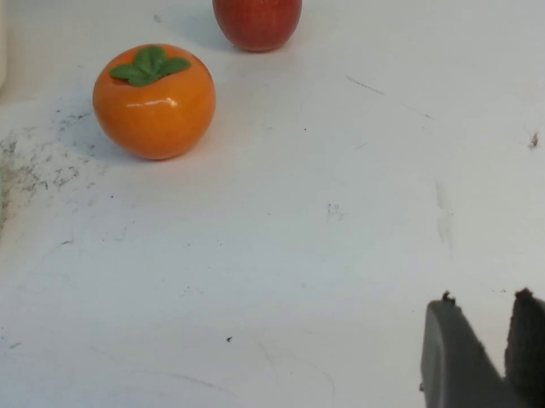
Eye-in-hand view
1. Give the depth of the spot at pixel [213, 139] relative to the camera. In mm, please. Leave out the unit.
385
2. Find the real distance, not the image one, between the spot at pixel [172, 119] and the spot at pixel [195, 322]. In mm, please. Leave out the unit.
138
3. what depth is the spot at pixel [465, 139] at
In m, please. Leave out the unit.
0.360
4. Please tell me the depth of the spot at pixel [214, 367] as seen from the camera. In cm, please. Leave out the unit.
24.4
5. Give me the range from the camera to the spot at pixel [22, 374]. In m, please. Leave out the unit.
0.251
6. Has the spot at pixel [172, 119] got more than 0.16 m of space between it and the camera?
yes
